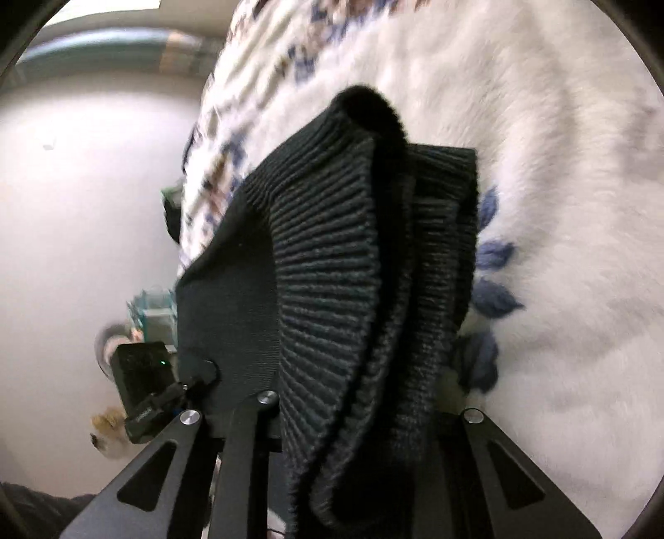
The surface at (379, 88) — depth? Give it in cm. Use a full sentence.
Seen from the camera, the surface at (379, 88) lies at a depth of 12.0 cm.
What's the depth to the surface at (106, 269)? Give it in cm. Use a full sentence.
Seen from the camera, the surface at (106, 269) lies at a depth of 134.8 cm.
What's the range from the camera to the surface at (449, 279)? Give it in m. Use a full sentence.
The range from the camera to the surface at (449, 279) is 0.061 m.
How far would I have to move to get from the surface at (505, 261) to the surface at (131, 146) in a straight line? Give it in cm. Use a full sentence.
From the surface at (505, 261) to the surface at (131, 146) it is 217.1 cm.
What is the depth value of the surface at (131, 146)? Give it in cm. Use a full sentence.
From the lens, the surface at (131, 146) is about 130.0 cm away.
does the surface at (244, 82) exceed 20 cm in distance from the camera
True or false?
True
